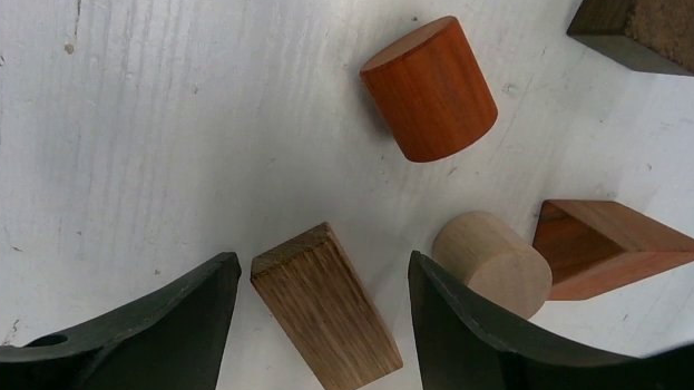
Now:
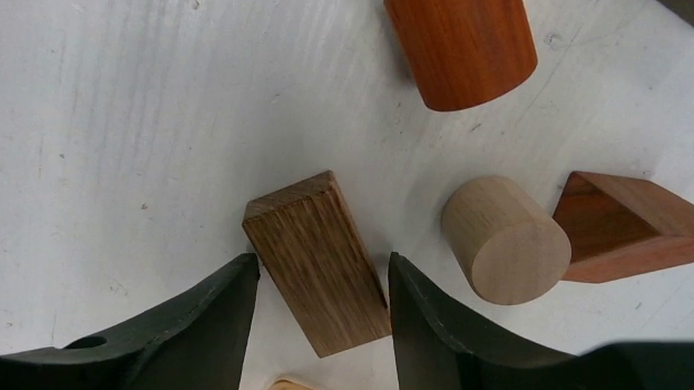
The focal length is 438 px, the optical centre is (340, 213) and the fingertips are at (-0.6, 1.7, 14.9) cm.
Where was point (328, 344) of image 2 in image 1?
[339, 385]
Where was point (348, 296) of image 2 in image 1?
[354, 337]
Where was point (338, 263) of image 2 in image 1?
[341, 307]
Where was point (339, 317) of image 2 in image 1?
[347, 357]
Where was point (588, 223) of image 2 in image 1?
[564, 246]
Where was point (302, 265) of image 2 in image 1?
[308, 312]
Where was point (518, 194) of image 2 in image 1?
[498, 226]
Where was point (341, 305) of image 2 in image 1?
[348, 346]
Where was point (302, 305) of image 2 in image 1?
[312, 350]
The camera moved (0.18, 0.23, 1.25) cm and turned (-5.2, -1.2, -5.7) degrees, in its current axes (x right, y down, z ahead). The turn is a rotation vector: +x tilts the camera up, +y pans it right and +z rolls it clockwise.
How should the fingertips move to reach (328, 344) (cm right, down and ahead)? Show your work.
Match in image 1: (339, 385)
Lens distortion: small
Corrected for the turn = (339, 385) rotated by (5.2, 1.2, 5.7) degrees = (333, 340)
Shift in x = 333 − 328 = 5 px, too small to triangulate
Estimated depth ≈ 15.1 cm
Right of the camera = (x − centre x) × depth / focal length = (328 − 340) × 15.1 / 438 = -0.4 cm
Down from the camera = (y − centre y) × depth / focal length = (344 − 213) × 15.1 / 438 = 4.5 cm
Offset = (right, down, depth) − fingertips = (-0.4, 4.5, 15.1) − (-0.6, 1.7, 14.9) = (0.2, 2.8, 0.2) cm
Between the fingers? no
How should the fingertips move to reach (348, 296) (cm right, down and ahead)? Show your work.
Match in image 1: (354, 337)
Lens distortion: small
Corrected for the turn = (354, 337) rotated by (5.2, 1.2, 5.7) degrees = (353, 296)
Shift in x = 353 − 348 = 5 px, too small to triangulate
Estimated depth ≈ 14.1 cm
Right of the camera = (x − centre x) × depth / focal length = (348 − 340) × 14.1 / 438 = 0.3 cm
Down from the camera = (y − centre y) × depth / focal length = (296 − 213) × 14.1 / 438 = 2.7 cm
Offset = (right, down, depth) − fingertips = (0.3, 2.7, 14.1) − (-0.6, 1.7, 14.9) = (0.9, 1.0, -0.8) cm
Between the fingers? yes
